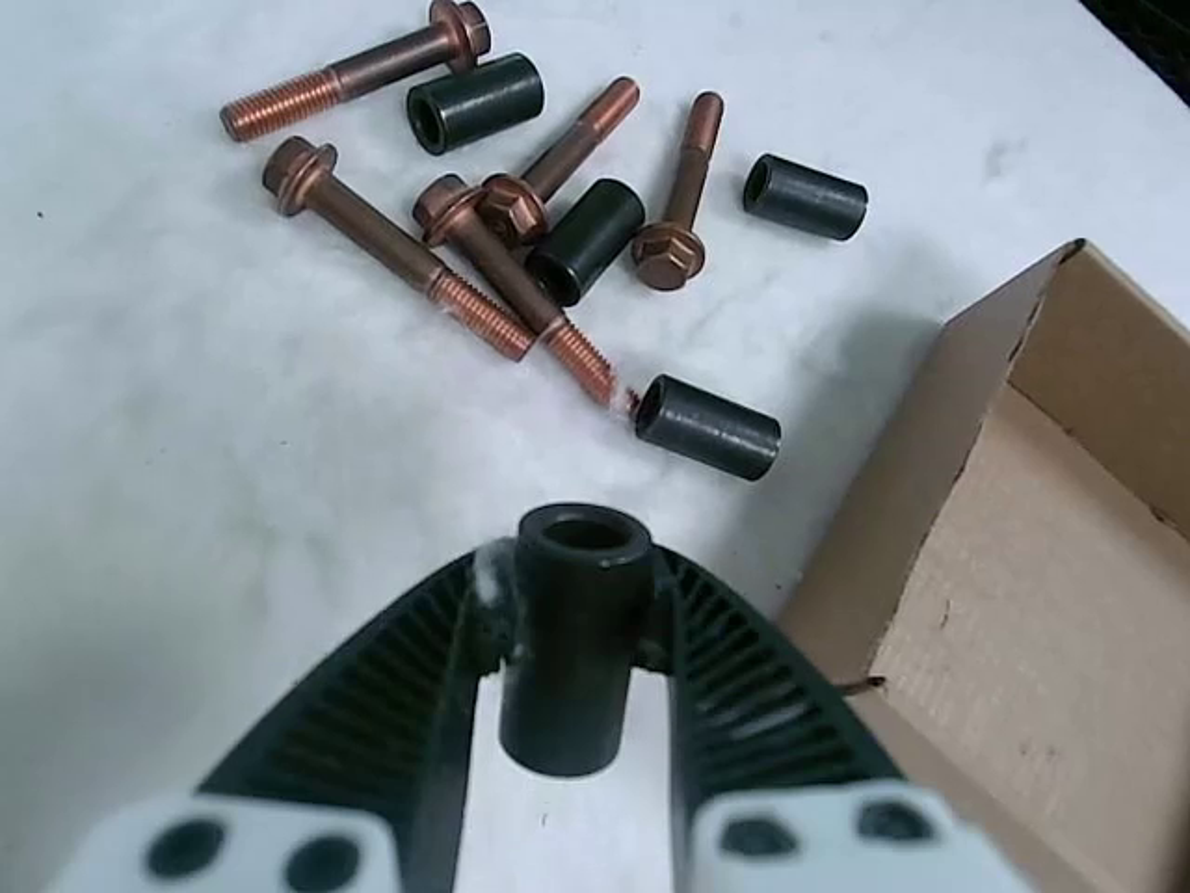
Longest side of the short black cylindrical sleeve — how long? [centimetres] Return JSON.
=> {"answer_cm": 4.0}
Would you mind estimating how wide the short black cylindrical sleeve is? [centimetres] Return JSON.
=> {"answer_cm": 1.9}
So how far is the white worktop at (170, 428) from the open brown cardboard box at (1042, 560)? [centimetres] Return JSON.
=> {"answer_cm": 24.7}
